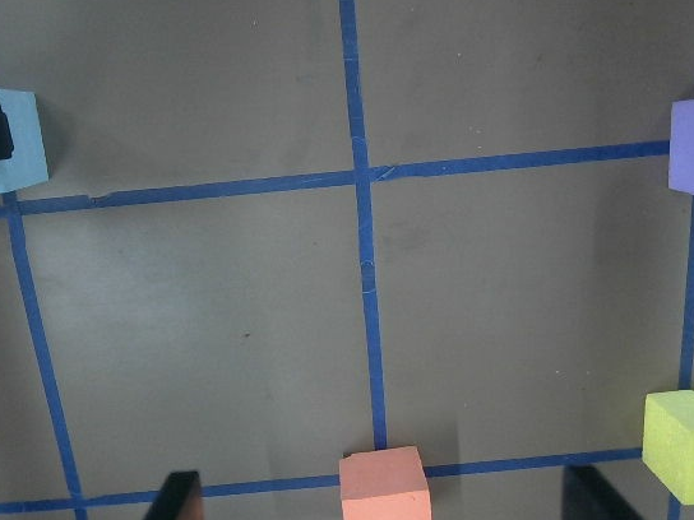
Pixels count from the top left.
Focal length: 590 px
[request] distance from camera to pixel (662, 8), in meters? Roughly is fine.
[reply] around 0.39m
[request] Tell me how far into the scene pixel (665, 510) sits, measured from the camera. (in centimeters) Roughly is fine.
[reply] around 49cm
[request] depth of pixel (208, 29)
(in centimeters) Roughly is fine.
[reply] around 38cm
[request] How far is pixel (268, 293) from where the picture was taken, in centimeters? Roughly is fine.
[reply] around 43cm
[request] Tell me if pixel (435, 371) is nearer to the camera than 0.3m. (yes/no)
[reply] no
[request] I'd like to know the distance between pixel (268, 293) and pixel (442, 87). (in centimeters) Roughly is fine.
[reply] around 19cm
